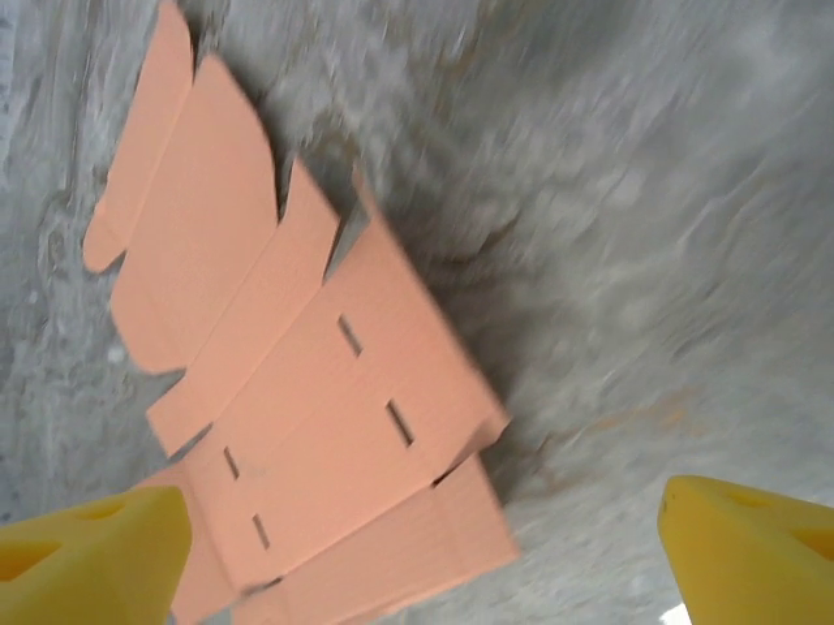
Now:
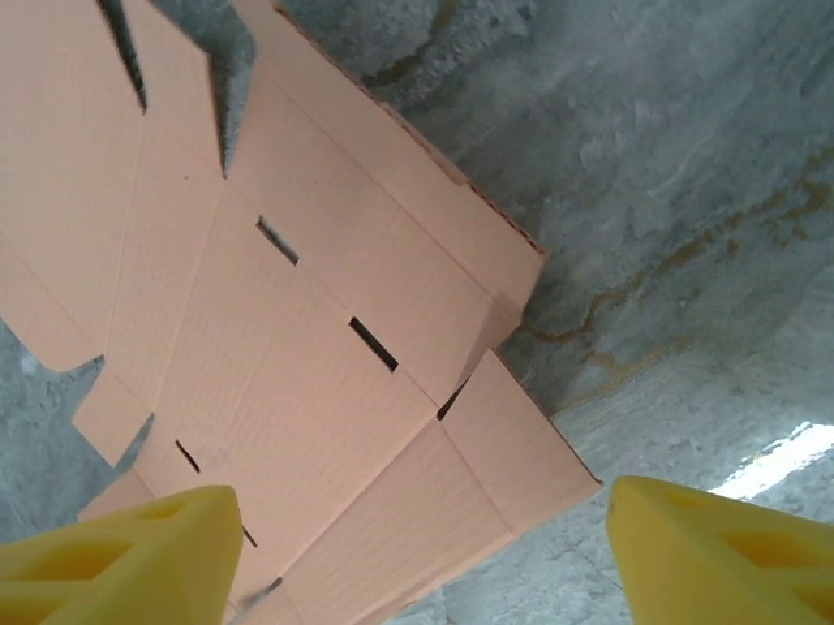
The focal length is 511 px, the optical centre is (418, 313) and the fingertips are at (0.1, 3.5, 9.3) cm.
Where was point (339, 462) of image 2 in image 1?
[353, 498]
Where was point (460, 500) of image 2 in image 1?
[436, 545]
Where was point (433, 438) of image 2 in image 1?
[425, 498]
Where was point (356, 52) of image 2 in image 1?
[433, 239]
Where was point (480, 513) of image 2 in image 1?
[447, 557]
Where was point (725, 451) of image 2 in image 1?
[608, 555]
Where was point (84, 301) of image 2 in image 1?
[184, 326]
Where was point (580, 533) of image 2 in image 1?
[512, 590]
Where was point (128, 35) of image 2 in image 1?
[284, 174]
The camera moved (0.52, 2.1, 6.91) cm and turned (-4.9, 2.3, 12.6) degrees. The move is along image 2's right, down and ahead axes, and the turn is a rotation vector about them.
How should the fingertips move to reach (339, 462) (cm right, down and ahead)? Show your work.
Match in image 1: (353, 498)
Lens distortion: small
Without the rotation = (353, 498) rotated by (4.9, -2.3, -12.6) degrees = (371, 463)
Shift in x = 371 - 339 = 32 px
Pixels from centre = 371 - 418 = -47 px
Depth = (focal length * move right - pixels from centre * move ahead) / shift = (511 * 0.52 - (-47) * 6.91) / 32 = (265.72 - (-324.77)) / 32 = 590.49 / 32 = 18.5 cm
Right of the camera = (x - centre x) * depth / focal length = (339 - 418) * 18.5 / 511 = -2.9 cm
Down from the camera = (y - centre y) * depth / focal length = (462 - 313) * 18.5 / 511 = 5.4 cm
Offset = (right, down, depth) - fingertips = (-2.9, 5.4, 18.5) - (0.1, 3.5, 9.3) = (-3.0, 1.9, 9.2) cm
Between the fingers? no
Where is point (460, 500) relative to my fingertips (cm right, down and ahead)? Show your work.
Match in image 1: (436, 545)
Lens distortion: small, but the parallax is too slight for a reliable depth
Depth ≈ 16.2 cm
Right of the camera = (x - centre x) * depth / focal length = (460 - 418) * 16.2 / 511 = 1.3 cm
Down from the camera = (y - centre y) * depth / focal length = (500 - 313) * 16.2 / 511 = 5.9 cm
Offset = (right, down, depth) - fingertips = (1.3, 5.9, 16.2) - (0.1, 3.5, 9.3) = (1.2, 2.4, 6.9) cm
Between the fingers? no
